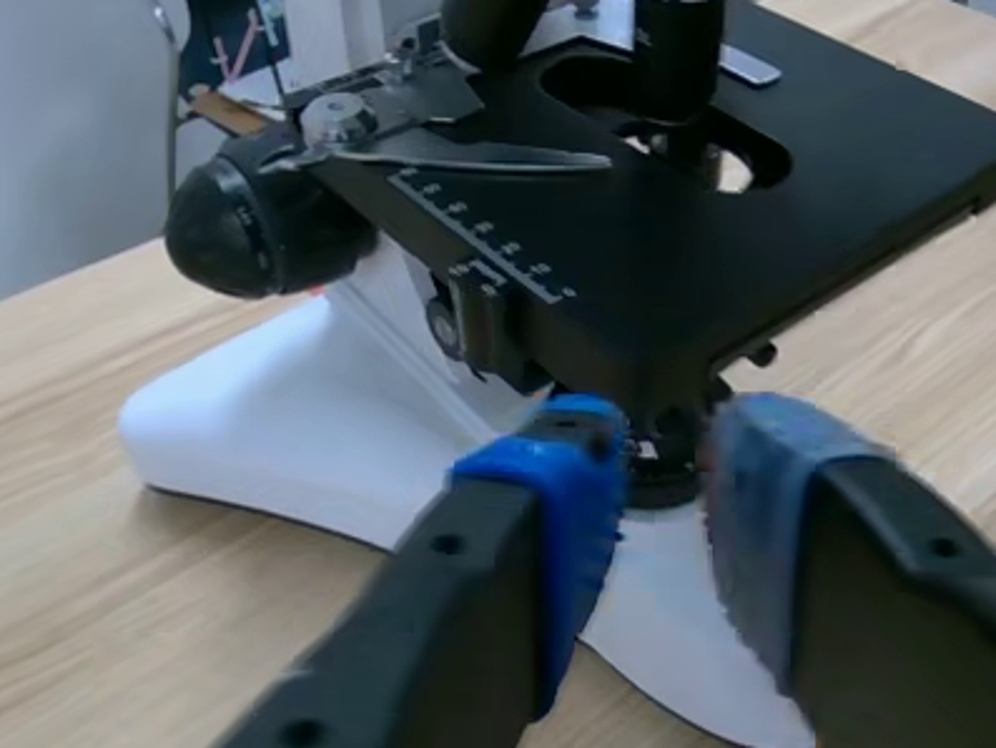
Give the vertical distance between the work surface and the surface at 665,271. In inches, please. 7.2 in
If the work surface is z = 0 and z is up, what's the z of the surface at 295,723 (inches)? 9.2 in
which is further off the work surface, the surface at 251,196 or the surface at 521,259 The surface at 521,259
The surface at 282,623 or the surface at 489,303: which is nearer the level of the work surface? The surface at 282,623
